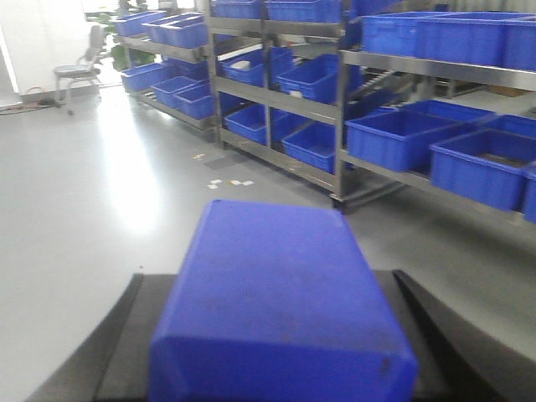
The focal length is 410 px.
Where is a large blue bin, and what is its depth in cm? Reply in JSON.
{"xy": [278, 314], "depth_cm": 7.7}
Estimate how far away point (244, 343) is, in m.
0.071
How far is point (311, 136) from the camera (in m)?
2.661
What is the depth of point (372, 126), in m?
2.136
